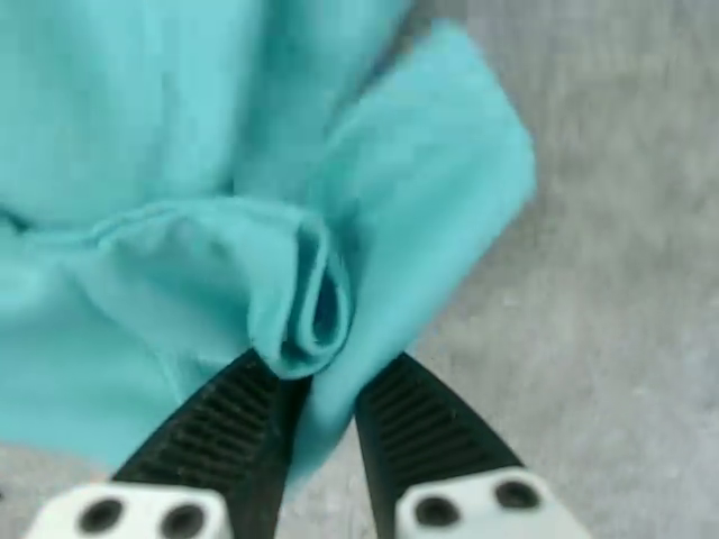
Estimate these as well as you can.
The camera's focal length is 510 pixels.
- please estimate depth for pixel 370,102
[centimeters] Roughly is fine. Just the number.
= 11
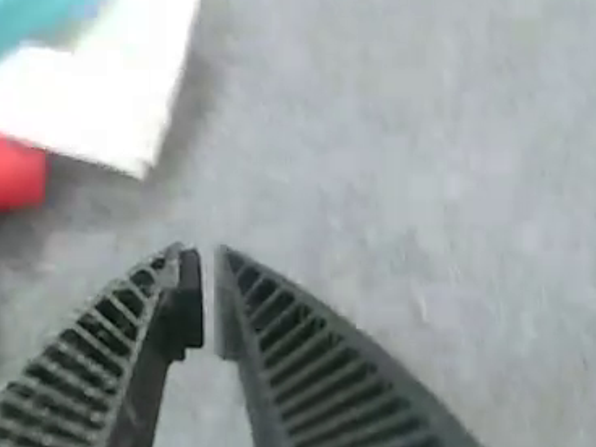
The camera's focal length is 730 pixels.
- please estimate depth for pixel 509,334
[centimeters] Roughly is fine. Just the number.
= 25
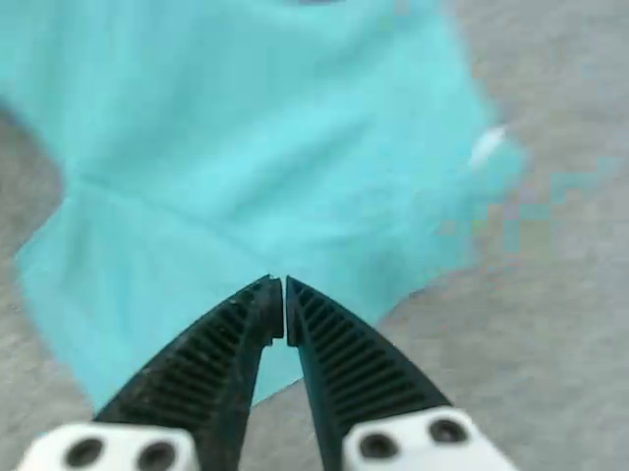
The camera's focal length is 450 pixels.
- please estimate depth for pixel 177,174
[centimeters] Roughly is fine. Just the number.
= 19
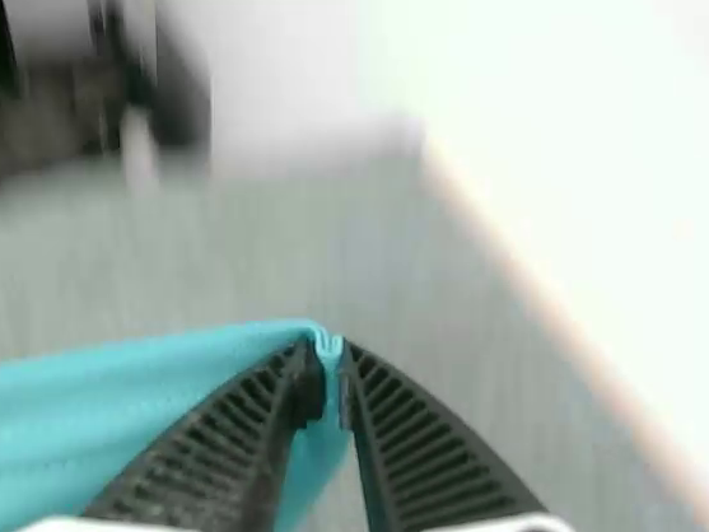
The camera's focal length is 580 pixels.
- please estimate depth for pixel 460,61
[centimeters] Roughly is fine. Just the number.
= 49
